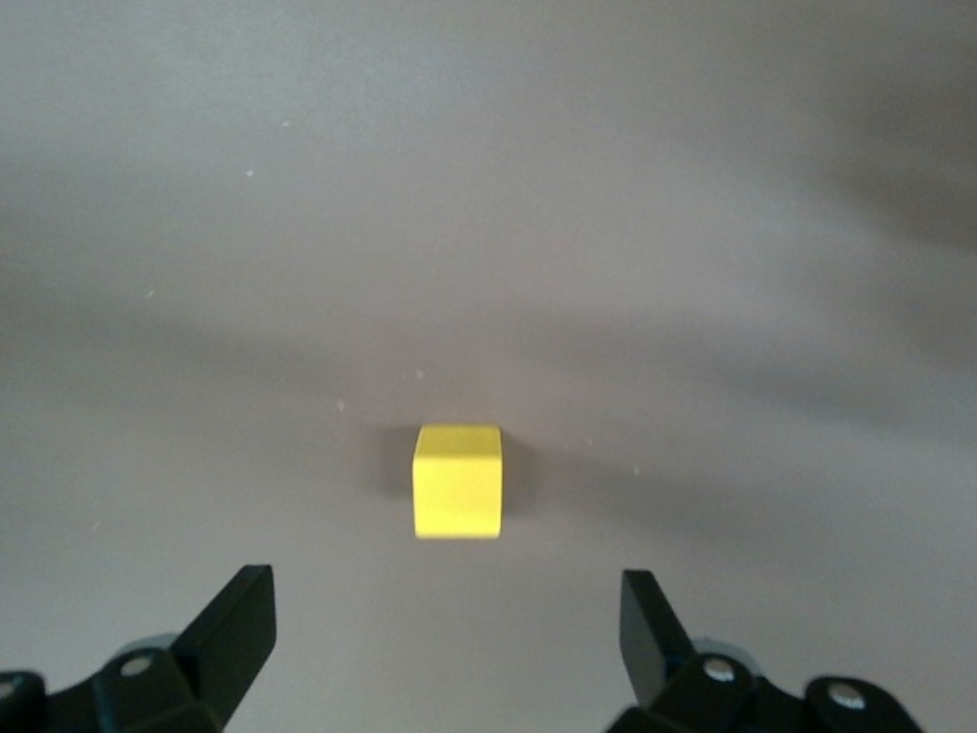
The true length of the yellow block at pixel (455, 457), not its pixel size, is 2.7 in.
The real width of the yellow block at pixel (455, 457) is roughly 1.9 in.
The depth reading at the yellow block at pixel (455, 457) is 13.0 in.
